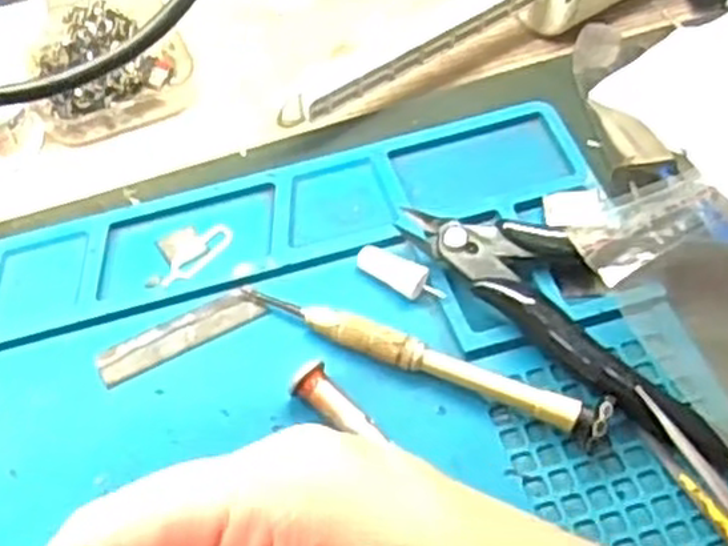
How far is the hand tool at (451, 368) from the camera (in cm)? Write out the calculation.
Edges: (246, 298), (609, 423)
Actual size across the line of sight ≈ 11.8 cm
Apparent size = √((609 - 246)² + (423 - 298)²) = 384 px
Focal length ≈ 930 px
Distance from the camera = focal length · actual size / apparent size = 930 · 11.8 / 384 = 28.6 cm
